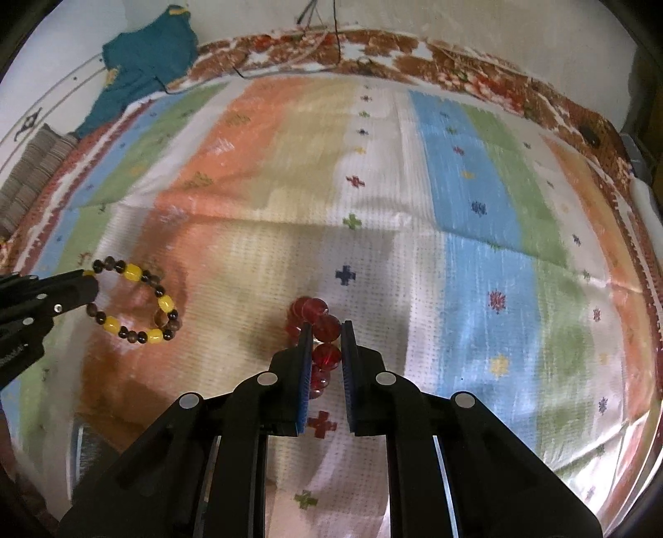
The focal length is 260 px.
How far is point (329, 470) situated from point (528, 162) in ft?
1.660

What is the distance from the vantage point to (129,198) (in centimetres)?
25.0

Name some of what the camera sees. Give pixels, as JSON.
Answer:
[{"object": "red bead bracelet", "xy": [325, 325]}, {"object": "grey striped fabric", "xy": [29, 174]}]

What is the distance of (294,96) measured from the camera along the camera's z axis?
0.364 meters

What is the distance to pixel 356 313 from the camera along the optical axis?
19.0 cm

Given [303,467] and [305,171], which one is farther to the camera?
[305,171]

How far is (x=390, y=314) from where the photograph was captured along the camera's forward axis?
0.187 metres

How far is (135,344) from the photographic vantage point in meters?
0.170

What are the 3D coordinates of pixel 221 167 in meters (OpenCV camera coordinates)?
(-0.135, -0.126, 0.275)

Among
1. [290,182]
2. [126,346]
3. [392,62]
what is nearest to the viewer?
[126,346]

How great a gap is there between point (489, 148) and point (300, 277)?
0.359 meters

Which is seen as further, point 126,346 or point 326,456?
point 126,346

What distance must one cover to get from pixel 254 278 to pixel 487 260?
0.696 feet

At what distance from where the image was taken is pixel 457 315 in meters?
0.186

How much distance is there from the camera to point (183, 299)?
0.638ft

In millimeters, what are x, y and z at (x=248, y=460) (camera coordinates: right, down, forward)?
(-20, 45, 46)

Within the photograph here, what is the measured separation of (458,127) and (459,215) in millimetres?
223

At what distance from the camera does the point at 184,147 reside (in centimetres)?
30.2
